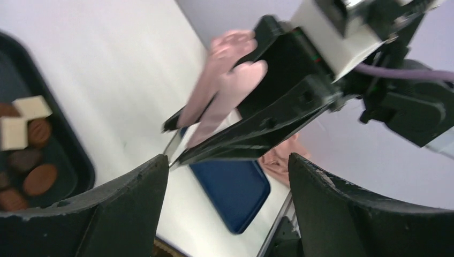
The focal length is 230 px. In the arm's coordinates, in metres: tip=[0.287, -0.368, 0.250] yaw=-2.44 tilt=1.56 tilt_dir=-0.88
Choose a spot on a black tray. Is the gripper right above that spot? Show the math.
Black tray: at (22, 84)
Spot straight below the gripper: (99, 231)
Offset right in the image ≈ -0.149 m
Offset up in the image ≈ 0.151 m
Image right, in the arm's axes = (cos(yaw), sin(yaw)) = (cos(-2.44), sin(-2.44)) = (-0.764, -0.645)
Image up, in the arm's axes = (-sin(yaw), cos(yaw)) = (0.645, -0.764)
Move = offset right * image right + offset up * image up = -0.149 * (-0.764, -0.645) + 0.151 * (0.645, -0.764) = (0.211, -0.019) m
Goal = tip + move = (0.287, -0.368) + (0.211, -0.019) = (0.498, -0.387) m
Distance to move = sqrt(0.211^2 + (-0.019)^2) = 0.212 m
Lined up (within 0.02 m)? 0.212 >= 0.02, so no
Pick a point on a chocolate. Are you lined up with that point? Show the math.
Chocolate: at (40, 179)
Spot straight below the gripper: (99, 231)
Offset right in the image ≈ -0.082 m
Offset up in the image ≈ 0.035 m
Image right, in the arm's axes = (cos(yaw), sin(yaw)) = (cos(-2.44), sin(-2.44)) = (-0.764, -0.645)
Image up, in the arm's axes = (-sin(yaw), cos(yaw)) = (0.645, -0.764)
Move = offset right * image right + offset up * image up = -0.082 * (-0.764, -0.645) + 0.035 * (0.645, -0.764) = (0.085, 0.026) m
Goal = tip + move = (0.287, -0.368) + (0.085, 0.026) = (0.372, -0.342) m
Distance to move = sqrt(0.085^2 + 0.026^2) = 0.089 m
Lined up (within 0.02 m)? 0.089 >= 0.02, so no
